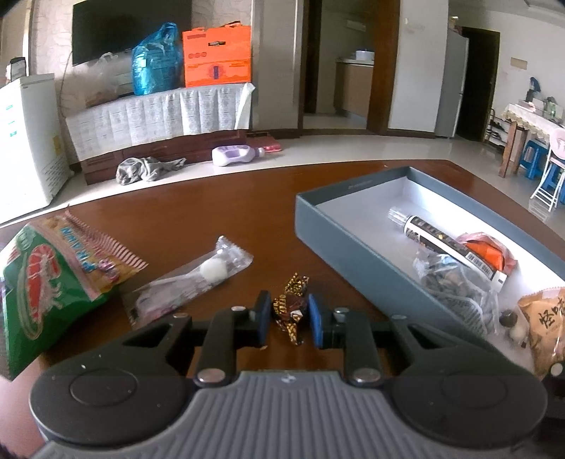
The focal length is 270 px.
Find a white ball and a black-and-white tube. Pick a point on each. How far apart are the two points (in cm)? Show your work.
White ball: at (213, 269), depth ≈ 20.1 cm
Black-and-white tube: at (448, 244), depth ≈ 22.0 cm
Gap across the image ≈ 21.2 cm
Depth gap = 22.0 − 20.1 = 1.9 cm
Distance = √(gap across the image² + depth gap²) = √(21.2² + 1.9²) = 21.3 cm
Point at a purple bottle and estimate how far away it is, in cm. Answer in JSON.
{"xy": [237, 155], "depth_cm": 169.3}
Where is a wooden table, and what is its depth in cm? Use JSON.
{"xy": [212, 219], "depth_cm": 26.8}
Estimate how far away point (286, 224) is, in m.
0.266
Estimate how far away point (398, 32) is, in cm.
211.1
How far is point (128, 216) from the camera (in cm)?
26.9
